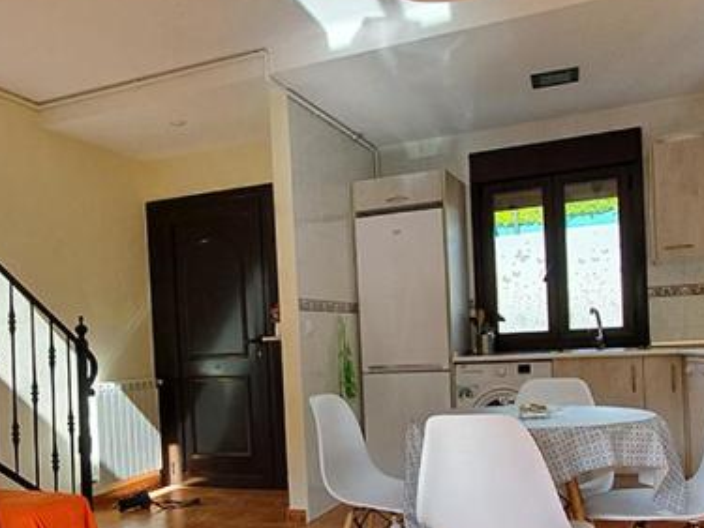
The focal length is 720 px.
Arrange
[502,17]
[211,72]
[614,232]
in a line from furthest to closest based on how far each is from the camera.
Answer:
[614,232] > [211,72] > [502,17]

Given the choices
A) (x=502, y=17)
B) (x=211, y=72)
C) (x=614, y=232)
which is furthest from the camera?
(x=614, y=232)

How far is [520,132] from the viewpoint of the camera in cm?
522

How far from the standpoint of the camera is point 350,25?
146 inches

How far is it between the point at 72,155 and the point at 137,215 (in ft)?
2.62

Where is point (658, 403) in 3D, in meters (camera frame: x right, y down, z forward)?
(1.70, 0.82, 4.19)

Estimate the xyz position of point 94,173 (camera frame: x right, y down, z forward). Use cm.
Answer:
(-190, -63, 516)

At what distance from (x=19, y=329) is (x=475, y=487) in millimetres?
3272

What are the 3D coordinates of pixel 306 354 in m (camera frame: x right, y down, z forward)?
(-0.29, 0.54, 4.11)

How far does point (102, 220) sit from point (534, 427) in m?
3.88

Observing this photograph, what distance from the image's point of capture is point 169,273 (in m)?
5.53

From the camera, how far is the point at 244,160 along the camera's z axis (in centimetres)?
548

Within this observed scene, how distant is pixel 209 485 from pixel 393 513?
10.3 ft

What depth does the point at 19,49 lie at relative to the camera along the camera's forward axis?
3.73 m

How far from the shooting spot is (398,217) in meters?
4.72

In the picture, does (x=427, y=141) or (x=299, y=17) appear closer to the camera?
(x=299, y=17)

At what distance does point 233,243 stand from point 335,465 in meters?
2.92

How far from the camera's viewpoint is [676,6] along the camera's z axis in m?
3.54

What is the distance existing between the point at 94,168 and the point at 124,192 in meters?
0.36

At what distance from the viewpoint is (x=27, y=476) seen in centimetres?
409

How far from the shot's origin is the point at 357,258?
482 cm

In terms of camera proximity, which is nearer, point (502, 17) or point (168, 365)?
point (502, 17)
